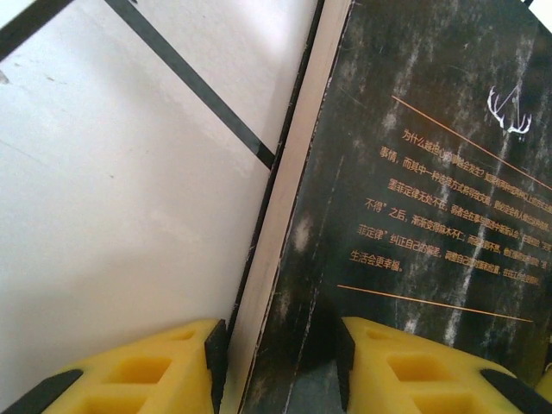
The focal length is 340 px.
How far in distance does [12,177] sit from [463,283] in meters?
0.131

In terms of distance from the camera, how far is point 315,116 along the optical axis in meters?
0.084

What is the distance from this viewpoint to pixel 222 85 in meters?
0.086

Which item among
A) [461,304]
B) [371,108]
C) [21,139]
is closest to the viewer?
[21,139]

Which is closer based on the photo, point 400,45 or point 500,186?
point 400,45

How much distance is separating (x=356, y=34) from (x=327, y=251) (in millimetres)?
55

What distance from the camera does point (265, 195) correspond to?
95mm

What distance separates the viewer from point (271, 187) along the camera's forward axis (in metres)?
0.095

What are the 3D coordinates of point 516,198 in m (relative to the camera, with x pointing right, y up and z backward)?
(0.089, 0.004, -0.124)

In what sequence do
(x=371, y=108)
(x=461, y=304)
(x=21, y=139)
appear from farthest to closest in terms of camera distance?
(x=461, y=304) → (x=371, y=108) → (x=21, y=139)

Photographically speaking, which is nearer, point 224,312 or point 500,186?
point 224,312

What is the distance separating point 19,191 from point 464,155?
121mm

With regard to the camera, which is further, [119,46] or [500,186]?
[500,186]

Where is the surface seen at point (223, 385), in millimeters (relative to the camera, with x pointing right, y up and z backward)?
(-13, -47, -90)

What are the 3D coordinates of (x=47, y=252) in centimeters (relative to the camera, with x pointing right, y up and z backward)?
(-4.9, -0.9, -7.3)

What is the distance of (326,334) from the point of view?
9.0 centimetres

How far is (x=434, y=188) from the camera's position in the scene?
10.4cm

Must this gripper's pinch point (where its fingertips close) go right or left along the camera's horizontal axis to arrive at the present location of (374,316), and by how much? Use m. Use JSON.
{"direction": "right", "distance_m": 0.027}

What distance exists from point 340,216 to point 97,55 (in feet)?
0.223

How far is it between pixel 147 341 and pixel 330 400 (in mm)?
54

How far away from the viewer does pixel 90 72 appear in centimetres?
7.3

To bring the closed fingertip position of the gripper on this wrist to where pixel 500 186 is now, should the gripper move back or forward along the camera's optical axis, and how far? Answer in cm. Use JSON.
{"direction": "forward", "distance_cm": 2.6}

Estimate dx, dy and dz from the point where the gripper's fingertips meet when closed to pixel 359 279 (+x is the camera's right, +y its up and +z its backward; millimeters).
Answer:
(22, 15, -1)

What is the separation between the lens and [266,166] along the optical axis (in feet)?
0.308

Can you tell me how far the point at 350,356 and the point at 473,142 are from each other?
8.0cm

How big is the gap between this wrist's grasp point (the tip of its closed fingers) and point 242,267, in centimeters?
2.1

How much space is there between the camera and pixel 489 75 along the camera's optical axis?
0.110 meters
